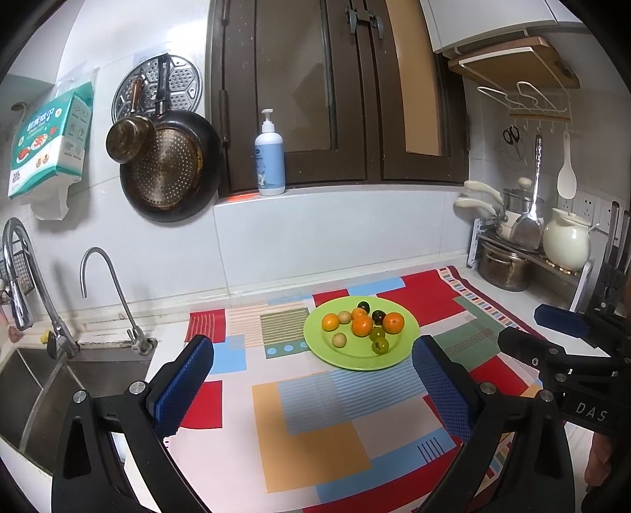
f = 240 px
The distance from the camera to the spot at pixel x=192, y=360 is 8.6 centimeters.
Ranking the patterned cloth @ x=316, y=426 and the green plate @ x=407, y=334 by depth, the farther comes out as the green plate.
The soap bottle @ x=270, y=158 sits 44.2 centimeters from the camera.
In this image, the depth of the spot at pixel x=164, y=316 is roughly 48.9 centimeters.
